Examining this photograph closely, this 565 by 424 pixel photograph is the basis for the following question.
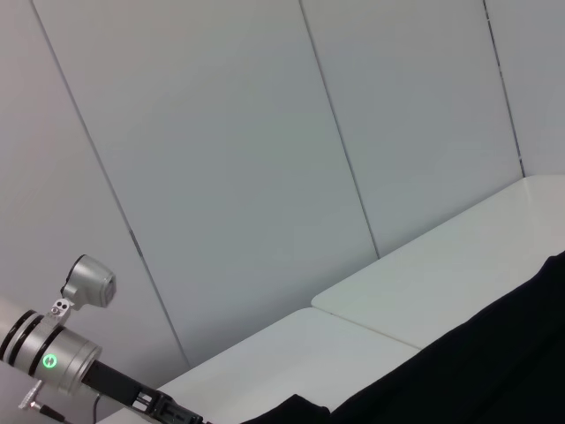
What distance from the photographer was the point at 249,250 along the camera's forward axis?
892 millimetres

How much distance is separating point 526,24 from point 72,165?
0.799m

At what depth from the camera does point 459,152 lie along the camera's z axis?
3.393ft

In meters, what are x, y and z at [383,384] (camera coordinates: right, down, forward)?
(0.107, 0.191, 0.600)

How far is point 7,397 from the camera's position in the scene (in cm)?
76.5

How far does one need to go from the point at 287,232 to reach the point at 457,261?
0.280 metres

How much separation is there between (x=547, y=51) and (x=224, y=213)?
63.2 centimetres

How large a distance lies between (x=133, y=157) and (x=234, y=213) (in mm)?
180

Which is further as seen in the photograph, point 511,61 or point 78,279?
point 511,61

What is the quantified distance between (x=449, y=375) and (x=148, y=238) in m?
0.479

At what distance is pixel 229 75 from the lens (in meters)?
0.838

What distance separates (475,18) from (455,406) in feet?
2.463

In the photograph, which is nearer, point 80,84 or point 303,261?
point 80,84

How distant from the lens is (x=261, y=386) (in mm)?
697

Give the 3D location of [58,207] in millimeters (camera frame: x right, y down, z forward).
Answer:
(-327, -10, 770)

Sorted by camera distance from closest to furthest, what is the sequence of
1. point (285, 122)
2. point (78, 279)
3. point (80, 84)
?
point (78, 279) < point (80, 84) < point (285, 122)

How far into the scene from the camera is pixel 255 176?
2.881 feet

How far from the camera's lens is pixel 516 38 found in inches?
38.76

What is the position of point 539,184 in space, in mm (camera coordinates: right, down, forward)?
(484, -57, 1038)

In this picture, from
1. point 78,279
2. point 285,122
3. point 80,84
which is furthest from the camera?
point 285,122

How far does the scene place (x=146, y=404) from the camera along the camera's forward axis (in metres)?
0.515

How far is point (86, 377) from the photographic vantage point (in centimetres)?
51.3

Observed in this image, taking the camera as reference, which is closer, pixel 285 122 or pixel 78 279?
pixel 78 279
